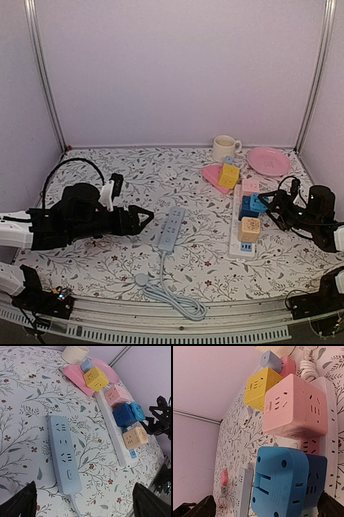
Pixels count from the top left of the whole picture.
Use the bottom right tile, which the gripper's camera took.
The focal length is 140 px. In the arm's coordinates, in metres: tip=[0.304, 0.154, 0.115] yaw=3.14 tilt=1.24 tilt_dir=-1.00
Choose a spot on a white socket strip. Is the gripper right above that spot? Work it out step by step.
White socket strip: at (331, 415)
Spot straight below the gripper: (271, 503)
Error right in the picture ≈ 0.023 m
Error up in the picture ≈ 0.098 m
Picture right, in the arm's axes = (cos(yaw), sin(yaw)) = (cos(3.14), sin(3.14)) = (-1.000, 0.002)
Picture up, in the arm's axes = (-sin(yaw), cos(yaw)) = (-0.002, -1.000)
Move = error right × picture right + error up × picture up = 0.023 × (-1.000, 0.002) + 0.098 × (-0.002, -1.000) = (-0.023, -0.098) m
New position = tip + move = (0.304, 0.154) + (-0.023, -0.098) = (0.281, 0.056) m
Length of the move = √((-0.023)² + (-0.098)²) = 0.101 m
Lined up (within 0.02 m)? 0.101 ≥ 0.02, so no
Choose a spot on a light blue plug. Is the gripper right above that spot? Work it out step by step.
Light blue plug: at (280, 486)
Spot straight below the gripper: (271, 503)
Error right in the picture ≈ 0.012 m
Error up in the picture ≈ 0.012 m
Picture right, in the arm's axes = (cos(yaw), sin(yaw)) = (cos(3.14), sin(3.14)) = (-1.000, 0.002)
Picture up, in the arm's axes = (-sin(yaw), cos(yaw)) = (-0.002, -1.000)
Move = error right × picture right + error up × picture up = 0.012 × (-1.000, 0.002) + 0.012 × (-0.002, -1.000) = (-0.012, -0.012) m
New position = tip + move = (0.304, 0.154) + (-0.012, -0.012) = (0.292, 0.142) m
Length of the move = √((-0.012)² + (-0.012)²) = 0.017 m
Lined up (within 0.02 m)? 0.017 < 0.02, so yes
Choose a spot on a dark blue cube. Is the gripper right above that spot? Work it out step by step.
Dark blue cube: at (317, 478)
Spot straight below the gripper: (271, 503)
Error right in the picture ≈ 0.009 m
Error up in the picture ≈ 0.019 m
Picture right, in the arm's axes = (cos(yaw), sin(yaw)) = (cos(3.14), sin(3.14)) = (-1.000, 0.002)
Picture up, in the arm's axes = (-sin(yaw), cos(yaw)) = (-0.002, -1.000)
Move = error right × picture right + error up × picture up = 0.009 × (-1.000, 0.002) + 0.019 × (-0.002, -1.000) = (-0.009, -0.019) m
New position = tip + move = (0.304, 0.154) + (-0.009, -0.019) = (0.295, 0.135) m
Length of the move = √((-0.009)² + (-0.019)²) = 0.021 m
Lined up (within 0.02 m)? 0.021 ≥ 0.02, so no
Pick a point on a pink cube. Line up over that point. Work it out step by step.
Pink cube: at (294, 407)
Spot straight below the gripper: (271, 503)
Error right in the picture ≈ 0.020 m
Error up in the picture ≈ 0.083 m
Picture right, in the arm's axes = (cos(yaw), sin(yaw)) = (cos(3.14), sin(3.14)) = (-1.000, 0.002)
Picture up, in the arm's axes = (-sin(yaw), cos(yaw)) = (-0.002, -1.000)
Move = error right × picture right + error up × picture up = 0.020 × (-1.000, 0.002) + 0.083 × (-0.002, -1.000) = (-0.020, -0.083) m
New position = tip + move = (0.304, 0.154) + (-0.020, -0.083) = (0.284, 0.071) m
Length of the move = √((-0.020)² + (-0.083)²) = 0.085 m
Lined up before moving (within 0.02 m)? 0.085 ≥ 0.02, so no
